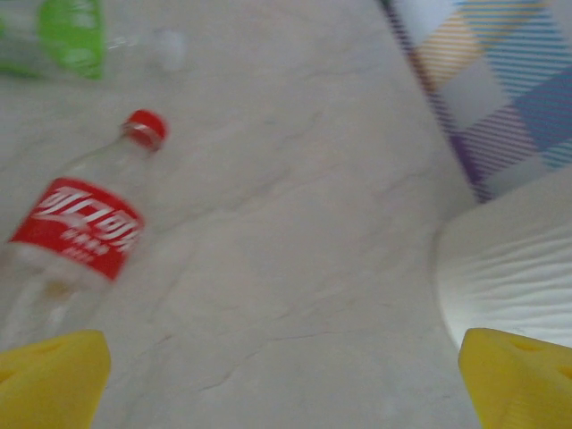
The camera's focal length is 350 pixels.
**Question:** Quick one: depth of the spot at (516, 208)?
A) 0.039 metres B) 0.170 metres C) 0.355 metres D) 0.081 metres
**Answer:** C) 0.355 metres

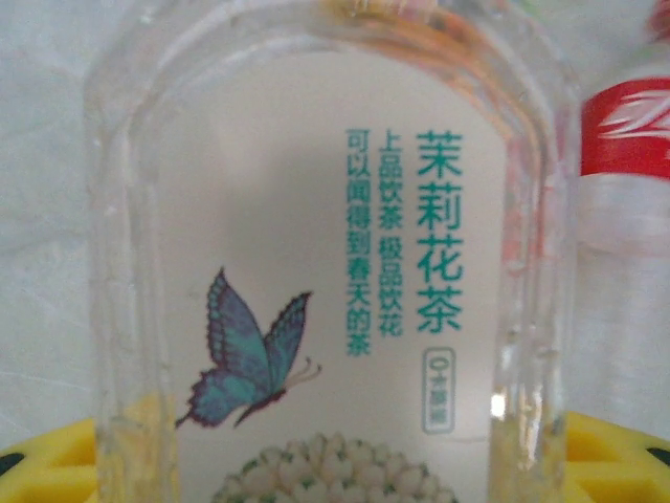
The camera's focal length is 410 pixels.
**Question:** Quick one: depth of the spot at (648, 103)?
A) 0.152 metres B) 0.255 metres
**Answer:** A) 0.152 metres

